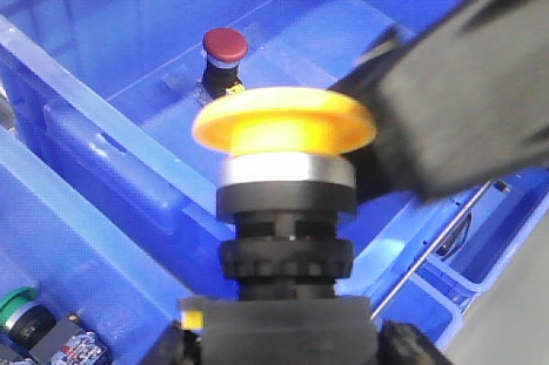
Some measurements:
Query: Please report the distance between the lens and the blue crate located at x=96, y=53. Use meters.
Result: 0.483
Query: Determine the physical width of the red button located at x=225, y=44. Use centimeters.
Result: 3.7
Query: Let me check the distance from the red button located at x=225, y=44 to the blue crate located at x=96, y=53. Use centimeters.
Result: 10.7
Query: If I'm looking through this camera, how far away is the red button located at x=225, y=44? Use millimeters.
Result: 494
